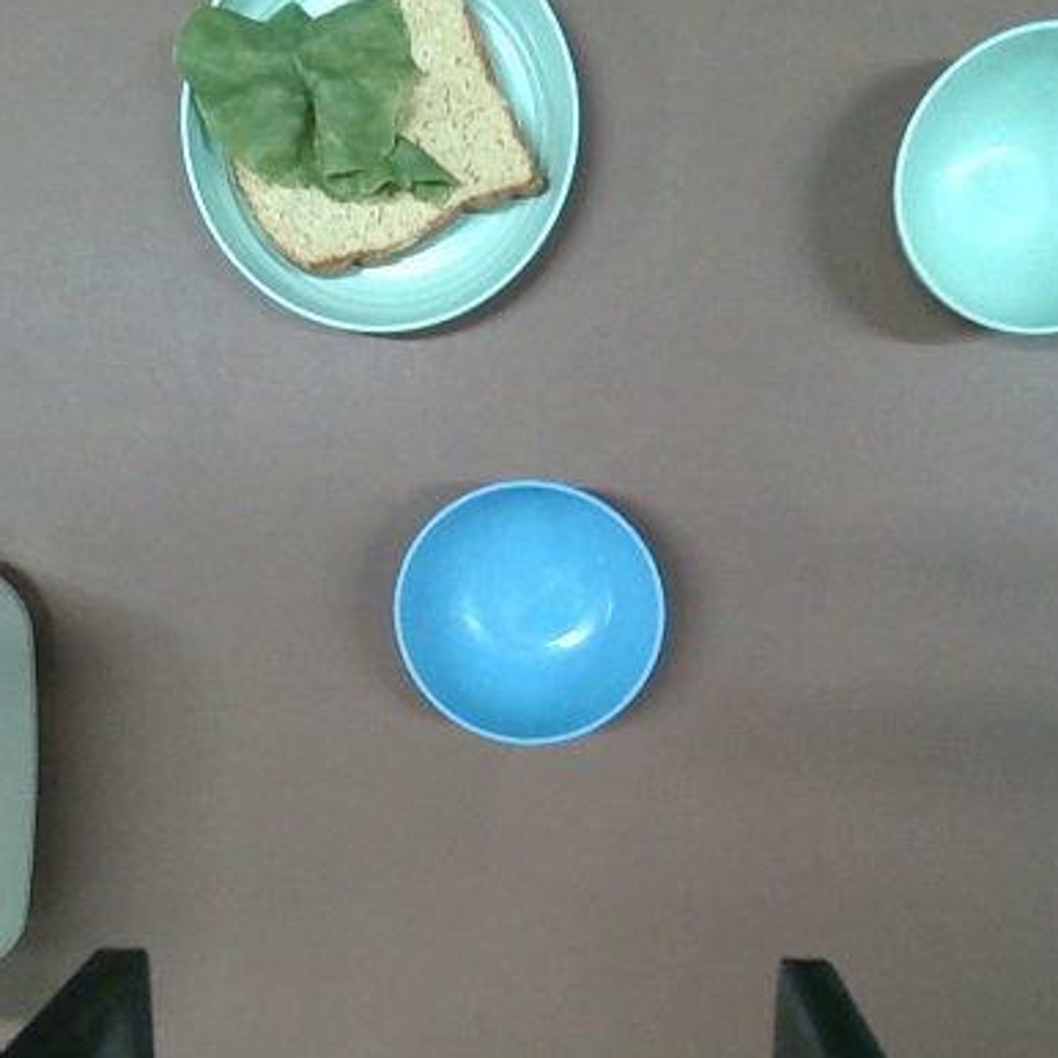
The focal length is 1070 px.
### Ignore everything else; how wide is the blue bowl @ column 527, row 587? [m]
0.14m

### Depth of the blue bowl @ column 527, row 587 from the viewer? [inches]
23in

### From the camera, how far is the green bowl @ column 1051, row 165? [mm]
516mm

